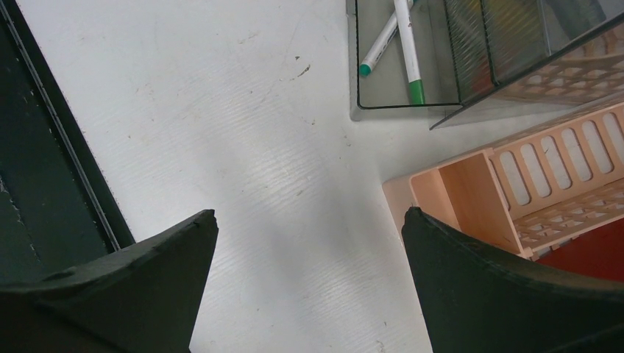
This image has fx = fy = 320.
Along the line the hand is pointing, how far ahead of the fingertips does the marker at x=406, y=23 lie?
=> roughly 9.1 inches
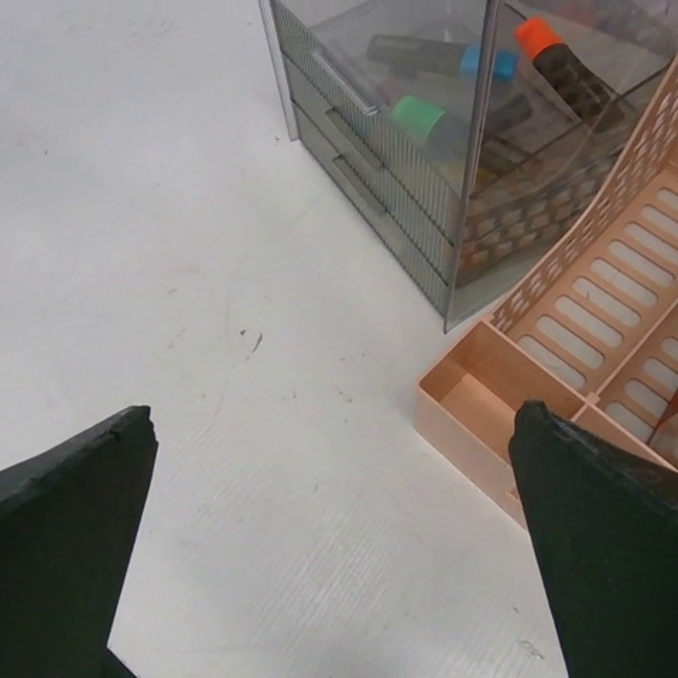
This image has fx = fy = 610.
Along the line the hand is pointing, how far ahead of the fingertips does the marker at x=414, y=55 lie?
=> roughly 14.1 inches
